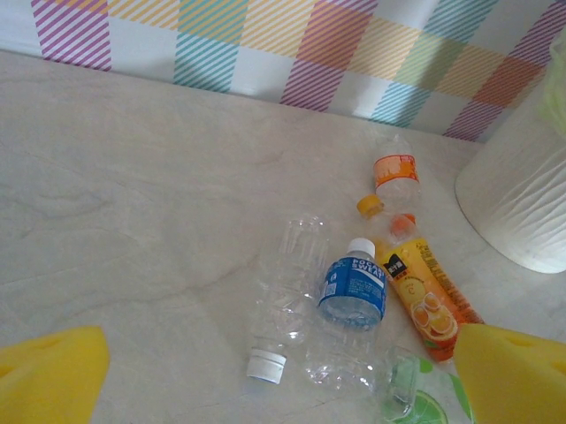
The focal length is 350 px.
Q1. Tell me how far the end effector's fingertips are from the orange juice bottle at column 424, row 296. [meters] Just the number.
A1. 0.315

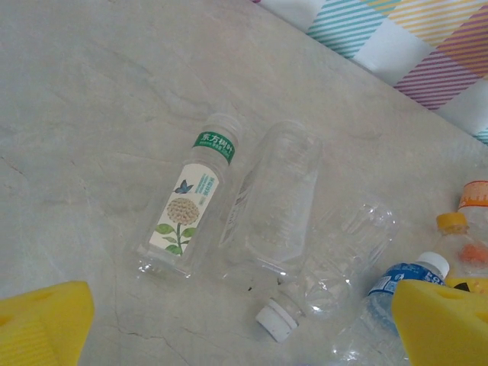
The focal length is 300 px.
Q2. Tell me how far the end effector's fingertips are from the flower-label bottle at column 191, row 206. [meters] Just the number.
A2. 0.146

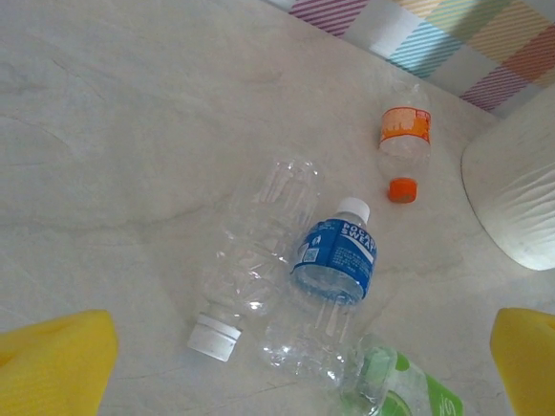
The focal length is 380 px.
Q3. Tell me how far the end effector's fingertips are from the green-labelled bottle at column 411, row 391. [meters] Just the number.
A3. 0.225

